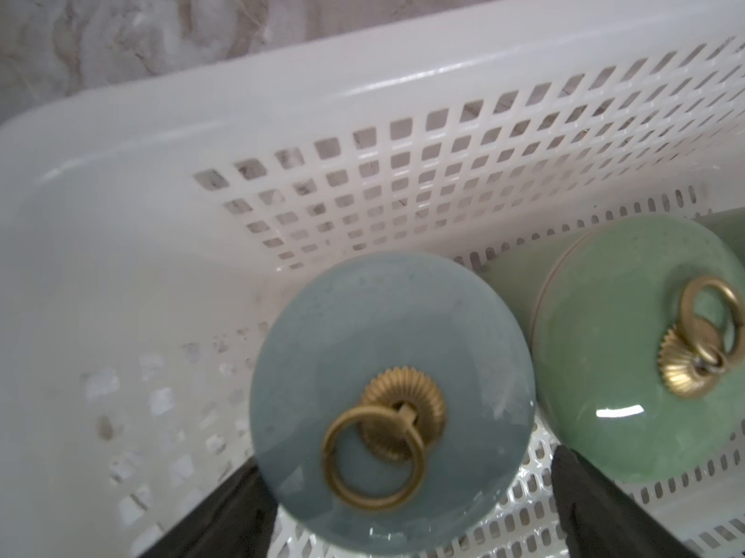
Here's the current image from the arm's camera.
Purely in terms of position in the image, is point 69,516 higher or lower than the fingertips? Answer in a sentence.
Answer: Point 69,516 is lower in the image.
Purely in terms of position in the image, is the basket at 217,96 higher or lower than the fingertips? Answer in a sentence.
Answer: The basket at 217,96 is higher in the image.
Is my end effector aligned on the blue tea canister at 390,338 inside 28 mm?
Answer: no
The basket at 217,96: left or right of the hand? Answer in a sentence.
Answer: With respect to the fingers, the basket at 217,96 is located on the left.
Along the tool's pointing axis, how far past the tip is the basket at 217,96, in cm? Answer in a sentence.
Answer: Moving straight along its axis, the tool tip reaches the level of the basket at 217,96 after 1.3 cm.
